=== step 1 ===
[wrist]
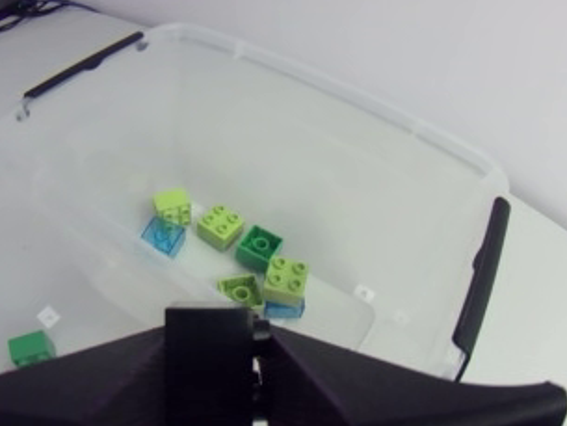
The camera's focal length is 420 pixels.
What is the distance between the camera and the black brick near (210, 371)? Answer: 8.0cm.
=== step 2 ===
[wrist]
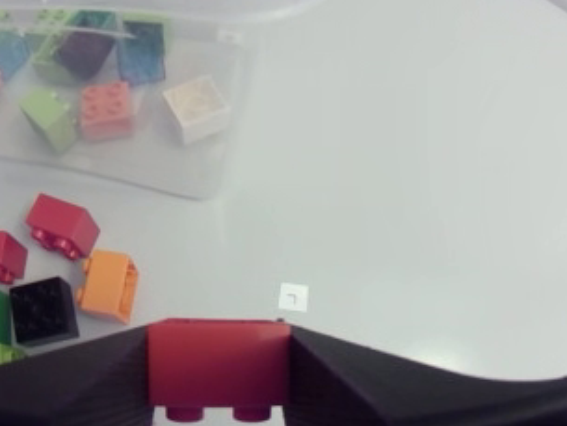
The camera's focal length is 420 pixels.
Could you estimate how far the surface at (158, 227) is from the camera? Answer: 23.9cm.
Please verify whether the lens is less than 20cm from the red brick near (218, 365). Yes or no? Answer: Yes.
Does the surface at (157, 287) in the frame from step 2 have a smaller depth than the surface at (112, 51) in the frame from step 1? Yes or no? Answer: Yes.
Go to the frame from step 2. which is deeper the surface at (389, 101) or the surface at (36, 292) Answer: The surface at (389, 101).
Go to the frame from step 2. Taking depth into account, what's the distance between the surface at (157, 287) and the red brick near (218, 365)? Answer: 15.1cm.
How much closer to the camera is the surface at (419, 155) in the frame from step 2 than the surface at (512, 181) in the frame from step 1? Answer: 23.1cm.
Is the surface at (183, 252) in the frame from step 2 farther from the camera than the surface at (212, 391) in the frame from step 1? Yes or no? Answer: Yes.
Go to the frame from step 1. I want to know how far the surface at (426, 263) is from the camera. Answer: 30.6cm.
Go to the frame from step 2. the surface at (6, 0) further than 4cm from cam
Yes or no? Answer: Yes.
